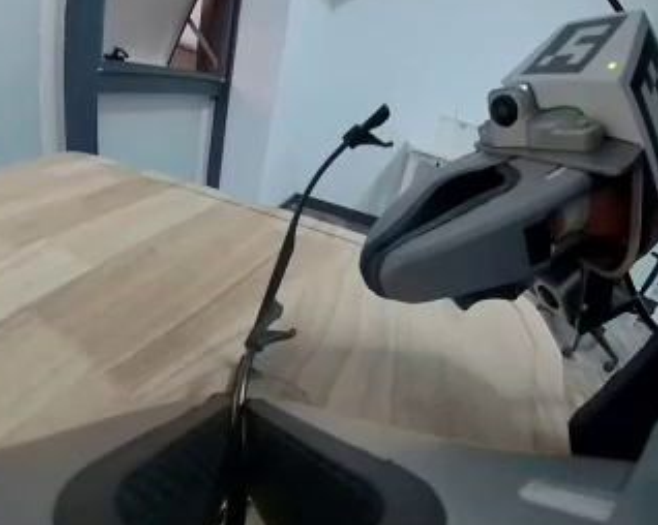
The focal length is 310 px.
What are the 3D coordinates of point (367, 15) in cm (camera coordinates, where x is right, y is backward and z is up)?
(40.4, -207.4, 187.3)

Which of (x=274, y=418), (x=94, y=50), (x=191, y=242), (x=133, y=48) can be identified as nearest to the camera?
(x=274, y=418)

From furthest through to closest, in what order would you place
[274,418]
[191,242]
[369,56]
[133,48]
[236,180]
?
[369,56] > [236,180] > [133,48] > [191,242] > [274,418]

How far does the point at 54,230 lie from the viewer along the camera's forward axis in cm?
22.7

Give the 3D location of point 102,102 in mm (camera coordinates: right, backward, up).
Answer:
(-764, -817, 580)

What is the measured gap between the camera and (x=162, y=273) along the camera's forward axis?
0.23 m

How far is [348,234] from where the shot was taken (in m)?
0.41

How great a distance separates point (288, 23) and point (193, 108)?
2.161ft

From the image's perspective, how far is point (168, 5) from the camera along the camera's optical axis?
1085 mm

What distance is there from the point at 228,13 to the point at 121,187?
152.6 centimetres

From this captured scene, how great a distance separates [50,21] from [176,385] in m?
1.08

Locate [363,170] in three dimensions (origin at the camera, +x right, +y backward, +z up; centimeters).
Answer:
(30.3, -261.4, 76.4)

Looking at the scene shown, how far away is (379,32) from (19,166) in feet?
8.46

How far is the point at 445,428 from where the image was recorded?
0.18 meters

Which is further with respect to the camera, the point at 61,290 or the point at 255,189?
the point at 255,189

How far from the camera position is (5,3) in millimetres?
352

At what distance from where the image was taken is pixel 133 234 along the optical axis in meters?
0.27

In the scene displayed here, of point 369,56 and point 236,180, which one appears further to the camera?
point 369,56

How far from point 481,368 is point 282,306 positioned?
0.541 feet

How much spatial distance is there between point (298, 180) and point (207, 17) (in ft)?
5.18

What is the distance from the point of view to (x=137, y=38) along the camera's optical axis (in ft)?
3.40

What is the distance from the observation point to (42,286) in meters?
0.17

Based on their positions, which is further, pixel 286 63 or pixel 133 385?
pixel 286 63
